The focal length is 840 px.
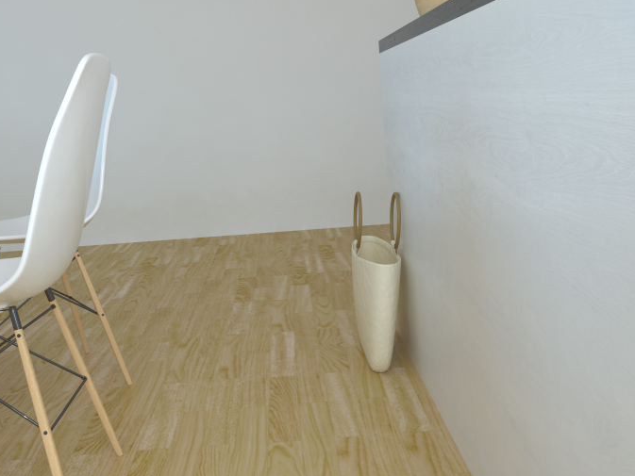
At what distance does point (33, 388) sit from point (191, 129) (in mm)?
3440

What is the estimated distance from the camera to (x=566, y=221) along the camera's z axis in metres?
1.02

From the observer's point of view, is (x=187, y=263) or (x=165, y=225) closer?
(x=187, y=263)

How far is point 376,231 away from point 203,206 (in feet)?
3.41

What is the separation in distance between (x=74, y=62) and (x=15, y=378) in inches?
106

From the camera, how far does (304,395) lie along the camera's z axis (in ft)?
7.43

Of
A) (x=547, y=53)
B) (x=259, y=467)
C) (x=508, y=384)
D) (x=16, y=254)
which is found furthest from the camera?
(x=16, y=254)

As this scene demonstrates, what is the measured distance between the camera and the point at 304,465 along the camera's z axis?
1.85 m

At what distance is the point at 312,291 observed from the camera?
11.2ft

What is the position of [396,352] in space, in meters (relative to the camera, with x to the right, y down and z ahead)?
(0.24, 0.34, 2.57)

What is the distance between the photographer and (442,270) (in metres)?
1.87

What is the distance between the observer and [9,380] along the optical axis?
8.34 ft

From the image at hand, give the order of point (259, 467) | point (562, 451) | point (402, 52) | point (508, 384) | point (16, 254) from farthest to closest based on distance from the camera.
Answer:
point (16, 254), point (402, 52), point (259, 467), point (508, 384), point (562, 451)

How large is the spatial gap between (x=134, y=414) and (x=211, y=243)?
257 cm

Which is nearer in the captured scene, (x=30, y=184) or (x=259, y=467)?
(x=259, y=467)

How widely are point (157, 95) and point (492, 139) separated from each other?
12.4 ft

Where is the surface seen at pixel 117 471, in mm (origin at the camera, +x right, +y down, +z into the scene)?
(-438, 508, 1869)

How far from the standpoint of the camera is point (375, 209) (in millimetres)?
4997

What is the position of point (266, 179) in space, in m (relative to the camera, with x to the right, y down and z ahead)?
(-0.30, -0.35, 4.94)

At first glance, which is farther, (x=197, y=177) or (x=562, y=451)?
(x=197, y=177)

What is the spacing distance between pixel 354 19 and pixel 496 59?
3688 millimetres

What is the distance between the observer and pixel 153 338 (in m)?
2.89

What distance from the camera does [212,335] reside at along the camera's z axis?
289cm
